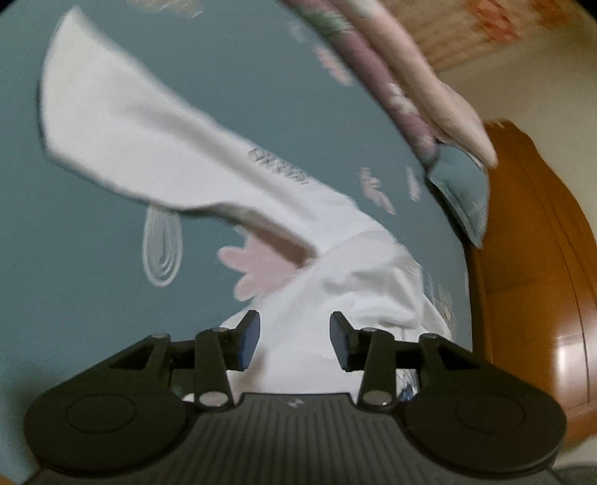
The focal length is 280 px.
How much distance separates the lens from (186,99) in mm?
231

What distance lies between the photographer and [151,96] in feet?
0.600

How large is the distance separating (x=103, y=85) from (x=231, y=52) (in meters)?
0.227

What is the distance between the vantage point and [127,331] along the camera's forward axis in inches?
5.81

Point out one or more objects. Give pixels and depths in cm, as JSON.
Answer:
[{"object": "teal patterned bed sheet", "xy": [75, 261], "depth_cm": 13.3}, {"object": "teal pillow", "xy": [463, 186], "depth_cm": 84.5}, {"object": "white T-shirt", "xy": [149, 130], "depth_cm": 18.5}]

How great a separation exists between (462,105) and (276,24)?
0.858m

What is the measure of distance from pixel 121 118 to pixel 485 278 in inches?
46.30

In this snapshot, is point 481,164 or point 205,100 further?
point 481,164

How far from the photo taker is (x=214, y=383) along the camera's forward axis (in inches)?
2.56

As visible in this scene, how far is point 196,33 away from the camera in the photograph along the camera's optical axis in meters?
0.267

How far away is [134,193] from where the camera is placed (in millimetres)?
174

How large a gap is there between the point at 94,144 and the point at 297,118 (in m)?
0.292

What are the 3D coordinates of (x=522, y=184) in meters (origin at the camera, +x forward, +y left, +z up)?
(0.997, -1.090, 0.334)

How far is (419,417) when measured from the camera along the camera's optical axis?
0.174 ft

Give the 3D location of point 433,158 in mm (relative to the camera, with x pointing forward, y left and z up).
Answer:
(894, -499, 349)

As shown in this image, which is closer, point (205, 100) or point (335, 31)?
point (205, 100)

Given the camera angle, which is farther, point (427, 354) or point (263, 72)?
point (263, 72)

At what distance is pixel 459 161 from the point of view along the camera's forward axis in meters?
0.857
